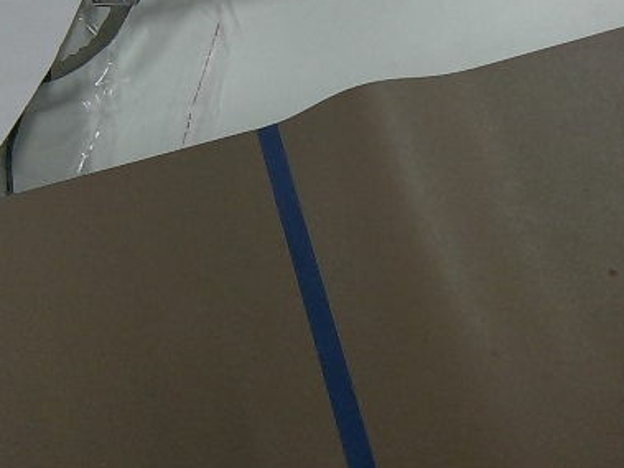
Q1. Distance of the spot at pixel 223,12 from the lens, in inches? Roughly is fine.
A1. About 21 inches.

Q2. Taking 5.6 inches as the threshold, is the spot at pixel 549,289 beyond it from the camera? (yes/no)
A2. Yes.

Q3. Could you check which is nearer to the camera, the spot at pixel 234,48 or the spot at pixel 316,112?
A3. The spot at pixel 316,112.

